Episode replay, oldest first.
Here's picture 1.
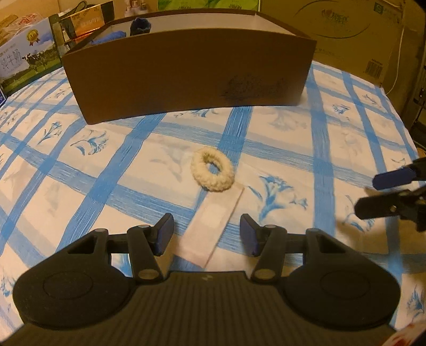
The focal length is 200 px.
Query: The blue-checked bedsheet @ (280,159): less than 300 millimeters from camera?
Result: Yes.
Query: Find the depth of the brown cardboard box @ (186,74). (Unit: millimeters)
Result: 230
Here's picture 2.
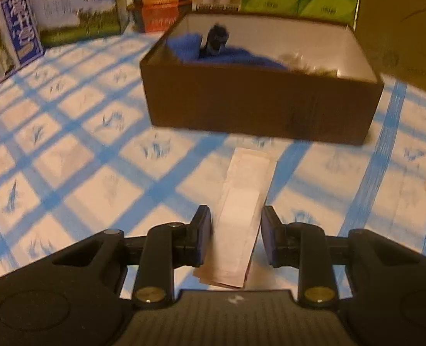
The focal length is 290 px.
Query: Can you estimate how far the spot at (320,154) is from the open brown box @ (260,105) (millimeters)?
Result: 115
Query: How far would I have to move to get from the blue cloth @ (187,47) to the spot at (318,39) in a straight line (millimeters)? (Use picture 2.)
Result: 275
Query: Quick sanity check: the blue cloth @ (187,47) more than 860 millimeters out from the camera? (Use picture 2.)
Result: No.
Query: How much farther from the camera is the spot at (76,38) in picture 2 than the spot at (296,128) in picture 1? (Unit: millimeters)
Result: 477
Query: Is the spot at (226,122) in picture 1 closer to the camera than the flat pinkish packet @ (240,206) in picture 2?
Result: No.
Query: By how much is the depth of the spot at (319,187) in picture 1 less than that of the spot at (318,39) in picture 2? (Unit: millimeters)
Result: 314
